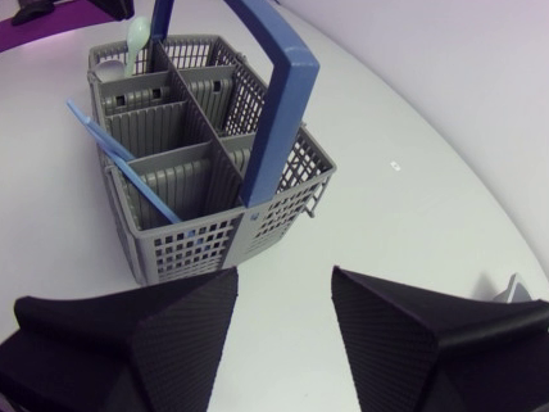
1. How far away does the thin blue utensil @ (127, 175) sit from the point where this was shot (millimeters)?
Approximately 166 mm
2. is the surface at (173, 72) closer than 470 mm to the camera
Yes
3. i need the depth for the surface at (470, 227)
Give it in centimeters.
Approximately 43.5 cm
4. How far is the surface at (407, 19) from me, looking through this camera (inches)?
Approximately 21.9 in
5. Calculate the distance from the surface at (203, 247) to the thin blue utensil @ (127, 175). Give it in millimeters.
Approximately 68 mm
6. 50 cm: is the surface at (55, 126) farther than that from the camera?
No
